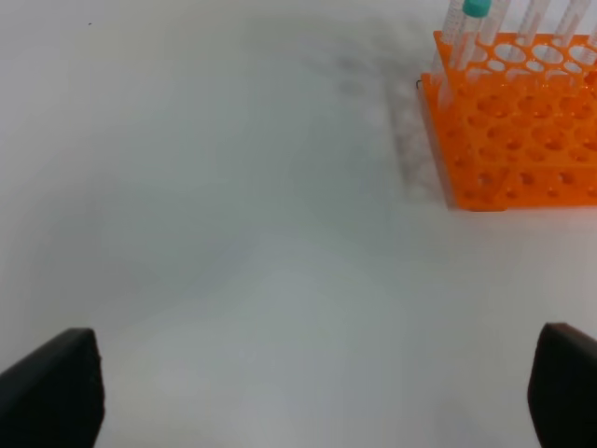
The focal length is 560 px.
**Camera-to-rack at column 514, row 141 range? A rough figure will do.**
I'd say 17 in.

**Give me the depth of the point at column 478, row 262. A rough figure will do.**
Its depth is about 16 in.

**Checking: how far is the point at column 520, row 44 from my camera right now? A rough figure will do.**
I'd say 20 in.

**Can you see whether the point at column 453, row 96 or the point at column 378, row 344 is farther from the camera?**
That would be the point at column 453, row 96.

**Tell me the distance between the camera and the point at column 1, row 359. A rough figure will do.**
13 in from the camera.

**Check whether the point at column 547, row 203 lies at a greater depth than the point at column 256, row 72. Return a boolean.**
false

